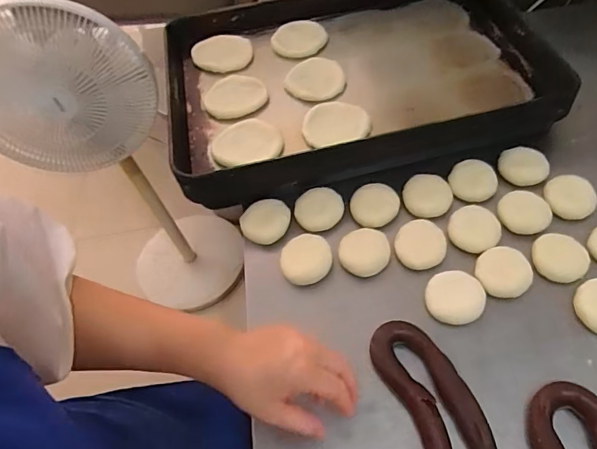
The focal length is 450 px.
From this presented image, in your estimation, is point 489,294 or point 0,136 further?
point 0,136

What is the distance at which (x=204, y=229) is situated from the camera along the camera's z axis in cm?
166.3

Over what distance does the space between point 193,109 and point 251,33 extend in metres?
0.231

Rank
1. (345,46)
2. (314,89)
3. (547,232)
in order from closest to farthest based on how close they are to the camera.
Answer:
(547,232)
(314,89)
(345,46)

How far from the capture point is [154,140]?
3.960 ft

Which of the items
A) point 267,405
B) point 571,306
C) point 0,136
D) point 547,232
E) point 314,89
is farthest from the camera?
point 0,136

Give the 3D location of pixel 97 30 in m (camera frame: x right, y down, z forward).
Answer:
(-0.378, -0.368, 0.892)

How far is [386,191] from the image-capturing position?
633 millimetres

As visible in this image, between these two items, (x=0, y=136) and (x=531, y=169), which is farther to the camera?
(x=0, y=136)

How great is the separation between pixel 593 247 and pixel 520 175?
0.137m

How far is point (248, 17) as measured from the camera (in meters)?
0.865

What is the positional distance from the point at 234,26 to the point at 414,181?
0.487 m

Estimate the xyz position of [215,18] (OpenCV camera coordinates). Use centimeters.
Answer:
(-15.3, -38.4, 85.3)

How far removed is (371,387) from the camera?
51.5cm

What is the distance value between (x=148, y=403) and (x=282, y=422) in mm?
176

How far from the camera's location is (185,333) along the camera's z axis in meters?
0.425

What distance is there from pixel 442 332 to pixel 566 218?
24.5cm

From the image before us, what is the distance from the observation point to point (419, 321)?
21.40 inches

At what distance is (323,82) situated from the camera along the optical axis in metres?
0.714

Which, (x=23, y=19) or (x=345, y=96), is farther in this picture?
(x=23, y=19)

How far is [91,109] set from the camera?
0.928 metres

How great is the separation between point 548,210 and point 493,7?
498mm

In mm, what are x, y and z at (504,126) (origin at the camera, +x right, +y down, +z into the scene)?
(302, -144, 636)
